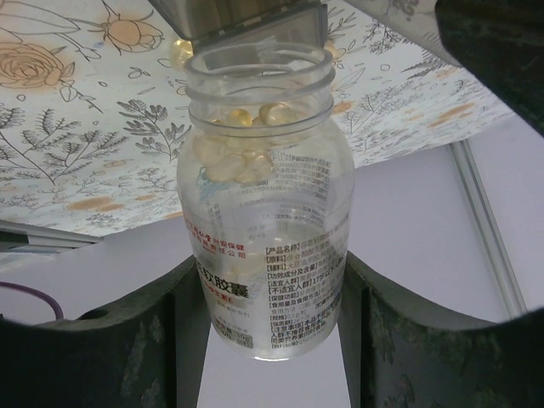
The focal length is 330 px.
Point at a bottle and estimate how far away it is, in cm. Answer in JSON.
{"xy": [265, 165], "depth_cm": 7.3}
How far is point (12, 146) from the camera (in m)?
0.162
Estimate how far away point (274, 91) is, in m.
0.069
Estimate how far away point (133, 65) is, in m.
0.129
